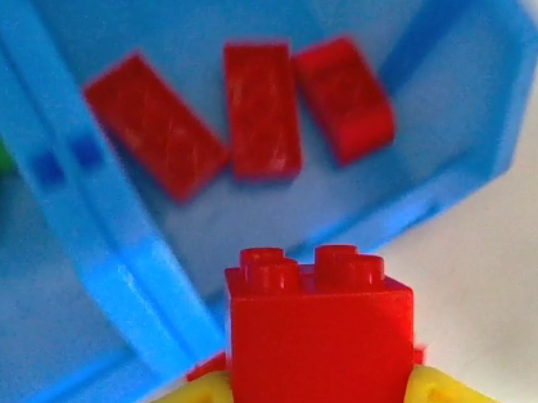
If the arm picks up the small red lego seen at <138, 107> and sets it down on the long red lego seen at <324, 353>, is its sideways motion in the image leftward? no
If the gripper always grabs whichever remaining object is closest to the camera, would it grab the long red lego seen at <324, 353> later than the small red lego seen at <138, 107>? no
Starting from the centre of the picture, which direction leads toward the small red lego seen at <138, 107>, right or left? left
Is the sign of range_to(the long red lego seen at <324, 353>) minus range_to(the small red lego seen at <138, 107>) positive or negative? negative
